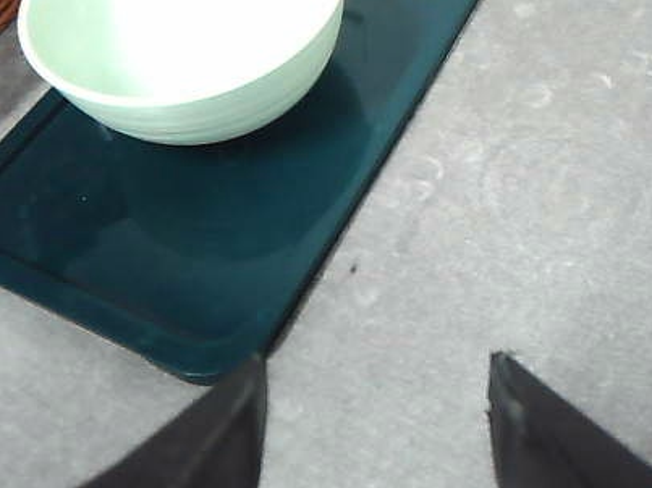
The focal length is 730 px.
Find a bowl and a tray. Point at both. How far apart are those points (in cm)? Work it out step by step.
Bowl: at (183, 18), depth ≈ 34.4 cm
Tray: at (183, 252), depth ≈ 29.5 cm
Gap in the image plane ≈ 10.8 cm
Depth gap = 34.4 − 29.5 = 4.9 cm
Straight-line distance = √(gap in the image plane² + depth gap²) = √(10.8² + 4.9²) = 11.9 cm
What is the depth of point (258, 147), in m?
0.323
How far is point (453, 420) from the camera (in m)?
0.253
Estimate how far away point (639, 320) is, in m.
0.267
